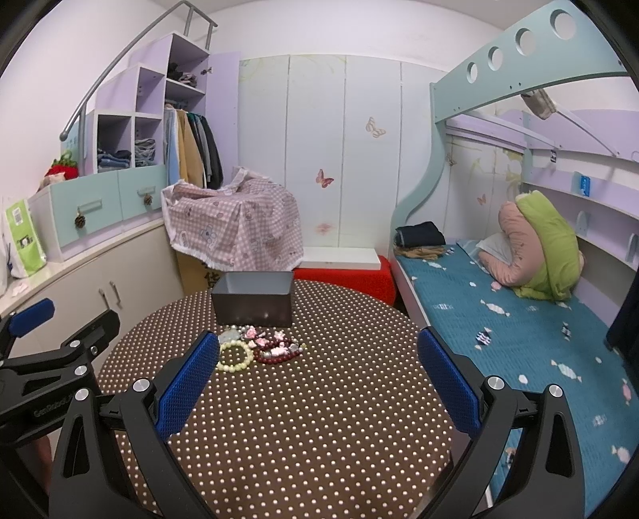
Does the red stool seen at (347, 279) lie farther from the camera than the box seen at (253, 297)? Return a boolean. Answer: True
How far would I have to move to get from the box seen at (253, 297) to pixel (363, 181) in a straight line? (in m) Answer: ~1.48 m.
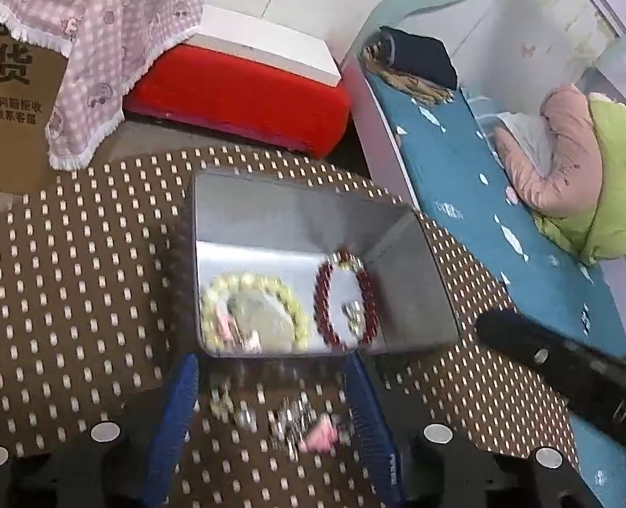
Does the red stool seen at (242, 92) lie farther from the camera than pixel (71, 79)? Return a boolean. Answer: True
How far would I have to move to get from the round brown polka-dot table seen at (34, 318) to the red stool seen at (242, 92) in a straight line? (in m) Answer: ~1.18 m.
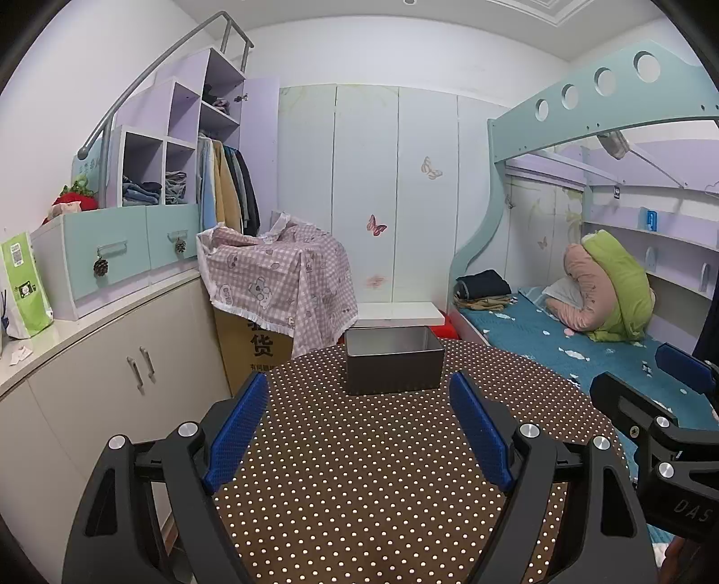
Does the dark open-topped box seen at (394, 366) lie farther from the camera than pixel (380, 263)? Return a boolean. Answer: False
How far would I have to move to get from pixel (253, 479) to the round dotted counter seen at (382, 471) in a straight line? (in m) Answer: ~0.14 m.
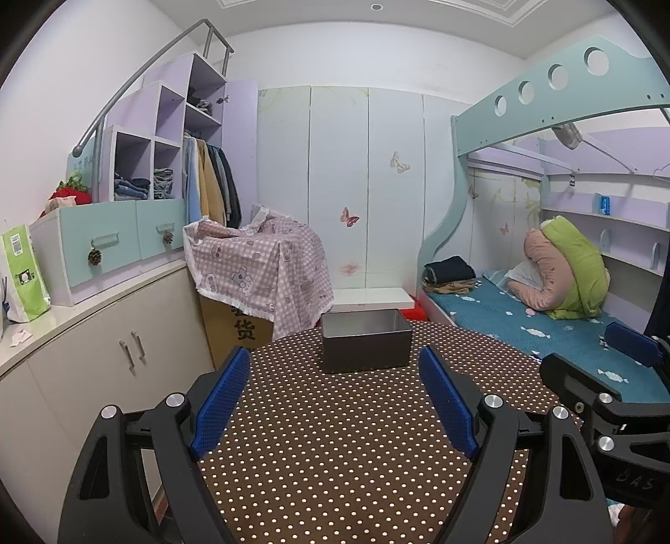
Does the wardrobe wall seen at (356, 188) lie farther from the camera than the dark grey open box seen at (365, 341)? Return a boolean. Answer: True
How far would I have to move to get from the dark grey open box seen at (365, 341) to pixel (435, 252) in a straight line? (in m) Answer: ~1.57 m.
